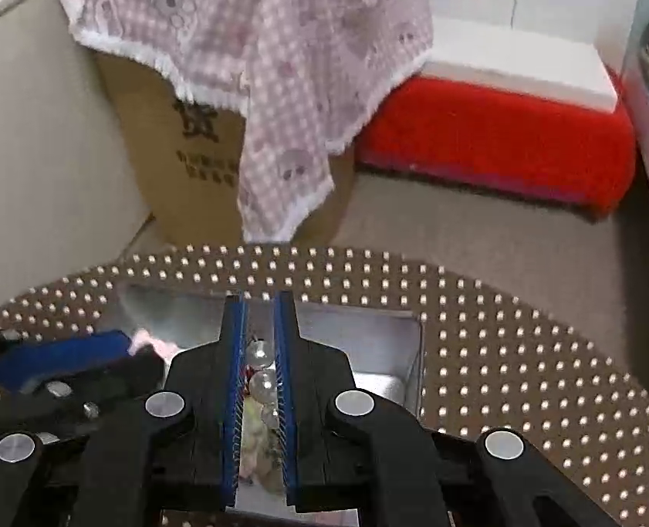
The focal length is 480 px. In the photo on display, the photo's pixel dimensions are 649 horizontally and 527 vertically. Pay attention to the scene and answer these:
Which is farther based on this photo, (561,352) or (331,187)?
(331,187)

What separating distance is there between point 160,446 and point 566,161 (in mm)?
1272

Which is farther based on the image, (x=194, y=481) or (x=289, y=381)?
(x=289, y=381)

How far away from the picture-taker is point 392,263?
306 mm

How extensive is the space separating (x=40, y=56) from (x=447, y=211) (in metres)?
1.068

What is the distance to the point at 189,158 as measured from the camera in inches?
38.22

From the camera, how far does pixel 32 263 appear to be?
2.724ft

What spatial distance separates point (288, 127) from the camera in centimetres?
70.2

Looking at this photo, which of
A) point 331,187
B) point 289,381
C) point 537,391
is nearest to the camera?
point 289,381

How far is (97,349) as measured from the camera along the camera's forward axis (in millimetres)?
163

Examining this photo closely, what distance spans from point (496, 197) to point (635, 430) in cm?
117.2

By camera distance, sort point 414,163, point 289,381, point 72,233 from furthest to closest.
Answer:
point 414,163 > point 72,233 > point 289,381

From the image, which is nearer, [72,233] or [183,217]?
[72,233]

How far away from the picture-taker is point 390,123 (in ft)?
3.905

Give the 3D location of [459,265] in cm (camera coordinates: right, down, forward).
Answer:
(34.5, 1.0, 118.8)

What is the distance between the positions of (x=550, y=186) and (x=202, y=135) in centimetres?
91.4

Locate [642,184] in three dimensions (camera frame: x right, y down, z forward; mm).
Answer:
(1068, -216, 1316)

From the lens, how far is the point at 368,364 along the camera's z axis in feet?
0.811

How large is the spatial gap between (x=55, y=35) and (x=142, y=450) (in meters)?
0.913

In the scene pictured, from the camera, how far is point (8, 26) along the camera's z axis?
0.603m

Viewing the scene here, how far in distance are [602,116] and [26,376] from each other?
4.041 ft

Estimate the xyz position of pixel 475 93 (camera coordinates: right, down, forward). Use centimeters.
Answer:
(37.7, -39.5, 106.5)

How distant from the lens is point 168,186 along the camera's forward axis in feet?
3.507
